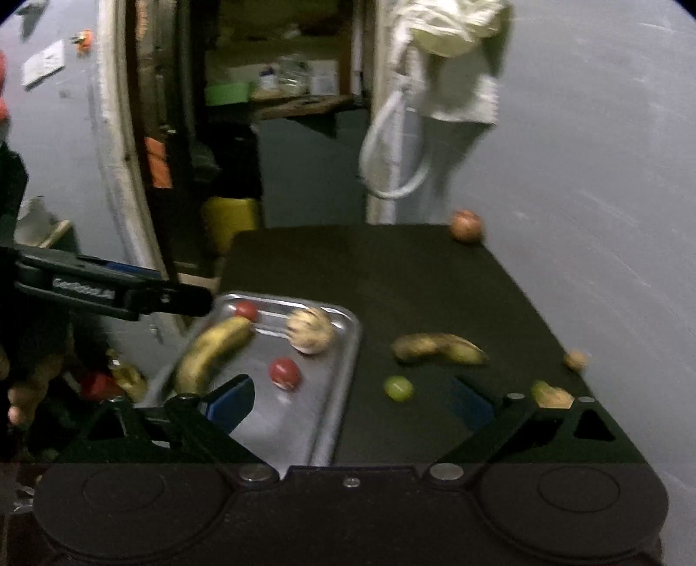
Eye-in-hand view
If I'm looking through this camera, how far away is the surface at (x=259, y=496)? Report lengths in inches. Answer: 1.9
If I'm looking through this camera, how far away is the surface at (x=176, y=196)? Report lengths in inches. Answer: 56.1
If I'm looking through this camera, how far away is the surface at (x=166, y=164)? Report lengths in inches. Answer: 51.9
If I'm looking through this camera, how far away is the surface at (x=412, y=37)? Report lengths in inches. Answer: 17.2
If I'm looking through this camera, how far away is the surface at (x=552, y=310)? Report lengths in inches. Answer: 16.2
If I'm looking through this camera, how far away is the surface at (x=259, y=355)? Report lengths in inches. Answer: 14.4
